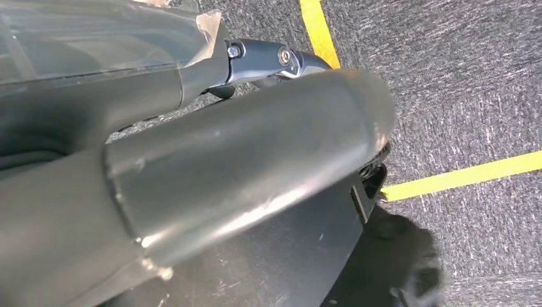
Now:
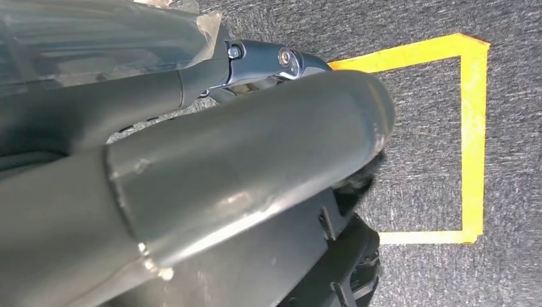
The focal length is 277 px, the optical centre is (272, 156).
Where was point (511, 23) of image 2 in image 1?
out of view
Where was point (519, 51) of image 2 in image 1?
out of view
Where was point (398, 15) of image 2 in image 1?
out of view
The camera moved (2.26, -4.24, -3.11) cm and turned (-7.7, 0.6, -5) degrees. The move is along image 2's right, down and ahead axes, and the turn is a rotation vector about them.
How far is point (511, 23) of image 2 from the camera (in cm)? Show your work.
Same point in image 1: out of view, so can't triangulate
Depth by eye ≈ 8.9 cm
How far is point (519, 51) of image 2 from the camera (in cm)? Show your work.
Same point in image 1: out of view, so can't triangulate
Depth by eye ≈ 9.2 cm
